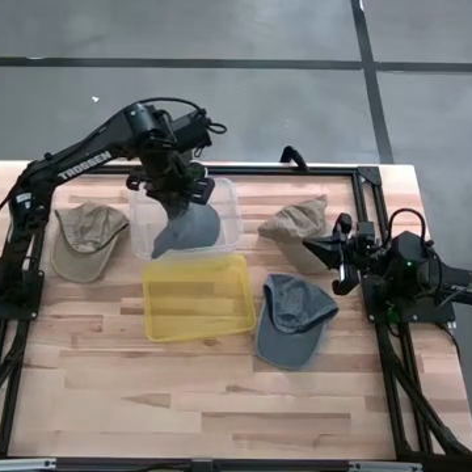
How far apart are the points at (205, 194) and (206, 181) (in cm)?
2.8
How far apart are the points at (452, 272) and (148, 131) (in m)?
0.67
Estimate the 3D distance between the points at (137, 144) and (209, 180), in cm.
17.8
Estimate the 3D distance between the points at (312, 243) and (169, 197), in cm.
31.4
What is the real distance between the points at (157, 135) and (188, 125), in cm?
6.6
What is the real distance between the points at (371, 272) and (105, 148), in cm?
58.4
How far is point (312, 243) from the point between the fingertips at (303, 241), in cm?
1.9
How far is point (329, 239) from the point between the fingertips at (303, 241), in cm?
5.5
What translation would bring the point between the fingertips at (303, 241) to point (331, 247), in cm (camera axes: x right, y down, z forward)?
5.2, 1.0, -1.8
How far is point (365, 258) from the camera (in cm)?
83.7
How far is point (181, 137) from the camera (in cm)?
72.8
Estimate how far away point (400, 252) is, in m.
0.79
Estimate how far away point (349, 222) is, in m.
0.90
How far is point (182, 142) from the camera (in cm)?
73.2
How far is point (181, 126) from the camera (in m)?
0.72
